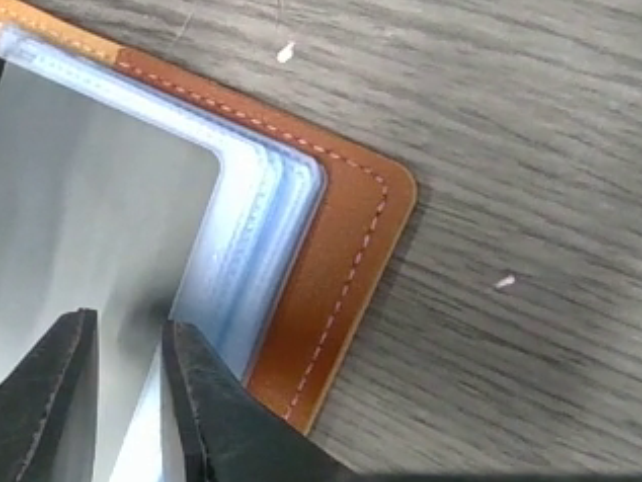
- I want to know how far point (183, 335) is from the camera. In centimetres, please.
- Maybe 13.2cm.
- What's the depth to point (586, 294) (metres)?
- The camera is 0.134m from point (586, 294).
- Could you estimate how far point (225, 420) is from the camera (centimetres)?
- Close to 9.7cm.
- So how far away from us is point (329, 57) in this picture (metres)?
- Looks like 0.142m.
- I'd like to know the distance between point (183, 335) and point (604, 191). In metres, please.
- roughly 0.063m
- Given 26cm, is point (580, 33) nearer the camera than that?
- yep
